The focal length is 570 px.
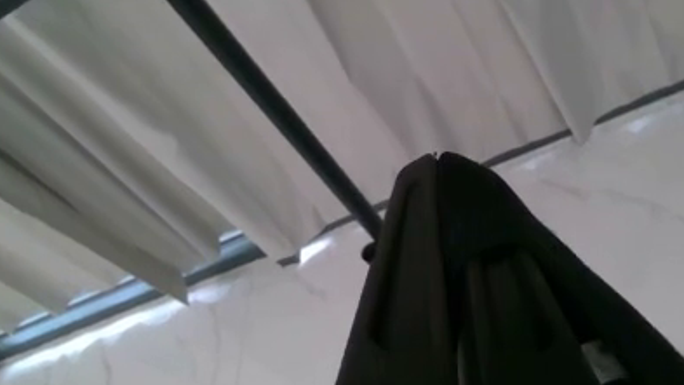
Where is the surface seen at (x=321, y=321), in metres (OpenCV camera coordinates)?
(-0.051, 0.364, 1.587)

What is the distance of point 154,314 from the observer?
6.529ft

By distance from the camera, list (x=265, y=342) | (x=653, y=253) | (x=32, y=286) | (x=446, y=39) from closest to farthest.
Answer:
1. (x=653, y=253)
2. (x=446, y=39)
3. (x=265, y=342)
4. (x=32, y=286)

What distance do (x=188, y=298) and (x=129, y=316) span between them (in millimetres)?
275

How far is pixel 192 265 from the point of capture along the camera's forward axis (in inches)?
75.59

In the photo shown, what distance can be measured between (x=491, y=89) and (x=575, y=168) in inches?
11.83

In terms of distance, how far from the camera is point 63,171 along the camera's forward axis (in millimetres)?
1602

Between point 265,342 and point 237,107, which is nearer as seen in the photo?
point 237,107

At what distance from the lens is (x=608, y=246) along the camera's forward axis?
1247 millimetres

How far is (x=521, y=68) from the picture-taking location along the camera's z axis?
138.2 cm

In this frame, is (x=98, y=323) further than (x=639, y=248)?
Yes

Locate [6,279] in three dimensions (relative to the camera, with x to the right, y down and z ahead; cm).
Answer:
(-116.4, 30.5, 205.8)

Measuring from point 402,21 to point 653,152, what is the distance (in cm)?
69.6

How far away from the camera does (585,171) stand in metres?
1.402

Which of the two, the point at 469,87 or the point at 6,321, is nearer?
the point at 469,87

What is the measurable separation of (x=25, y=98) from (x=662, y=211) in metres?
1.550

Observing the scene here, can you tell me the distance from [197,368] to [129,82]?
87.2 centimetres

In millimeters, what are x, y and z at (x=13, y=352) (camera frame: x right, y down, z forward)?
(-1268, 624, 2285)

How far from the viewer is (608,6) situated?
127.3 centimetres

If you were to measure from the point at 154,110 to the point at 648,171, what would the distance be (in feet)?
4.015

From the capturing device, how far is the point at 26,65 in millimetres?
1355

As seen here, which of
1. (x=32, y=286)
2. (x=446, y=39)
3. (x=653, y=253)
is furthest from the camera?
(x=32, y=286)

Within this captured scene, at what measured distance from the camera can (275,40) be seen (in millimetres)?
1329
